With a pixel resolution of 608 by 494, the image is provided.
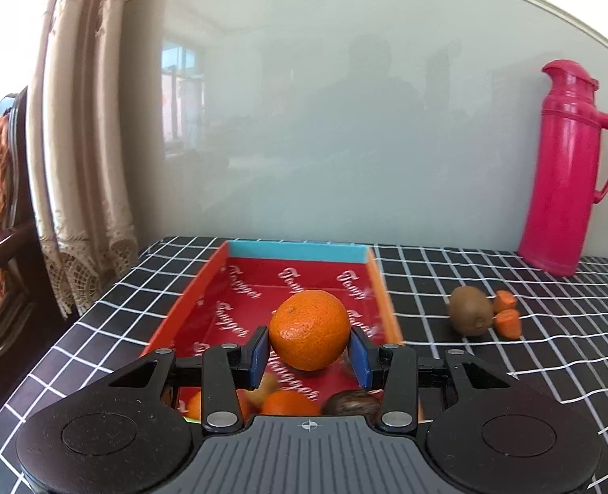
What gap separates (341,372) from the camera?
240 millimetres

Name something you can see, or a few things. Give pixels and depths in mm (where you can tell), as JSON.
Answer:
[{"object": "lace curtain", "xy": [83, 145]}, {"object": "dark brown round fruit", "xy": [350, 402], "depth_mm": 176}, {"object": "pink thermos", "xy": [565, 169]}, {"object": "red box", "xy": [182, 305], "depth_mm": 238}, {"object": "kiwi", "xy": [470, 316], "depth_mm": 259}, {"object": "table", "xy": [539, 351], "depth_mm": 240}]

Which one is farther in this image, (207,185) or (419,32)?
(207,185)

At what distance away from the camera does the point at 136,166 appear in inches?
21.61

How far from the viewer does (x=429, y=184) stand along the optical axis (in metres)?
0.502

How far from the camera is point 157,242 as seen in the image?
551 mm

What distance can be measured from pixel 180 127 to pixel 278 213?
261mm

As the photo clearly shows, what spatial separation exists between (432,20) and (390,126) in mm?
237

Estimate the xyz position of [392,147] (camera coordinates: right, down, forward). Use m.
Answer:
(0.154, -0.176, 0.488)

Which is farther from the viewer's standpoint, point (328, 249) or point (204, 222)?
point (204, 222)

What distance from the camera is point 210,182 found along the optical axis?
548 millimetres

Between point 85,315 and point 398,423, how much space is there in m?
0.377

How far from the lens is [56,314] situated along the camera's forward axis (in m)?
0.511

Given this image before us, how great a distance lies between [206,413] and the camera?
0.200ft

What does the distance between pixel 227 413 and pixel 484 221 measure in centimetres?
59.0

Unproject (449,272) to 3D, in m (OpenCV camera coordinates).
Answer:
(0.222, 0.037, 0.418)

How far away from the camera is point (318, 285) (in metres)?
0.368

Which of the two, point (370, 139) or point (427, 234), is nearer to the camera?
point (370, 139)
